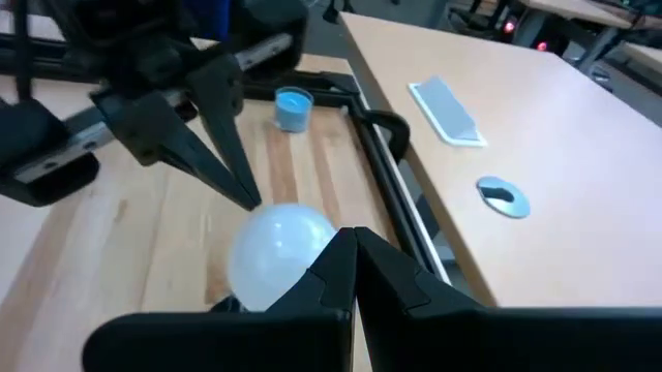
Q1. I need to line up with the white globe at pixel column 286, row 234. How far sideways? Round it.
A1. Left by 0.03 metres

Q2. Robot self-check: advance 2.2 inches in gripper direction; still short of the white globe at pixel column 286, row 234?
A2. No

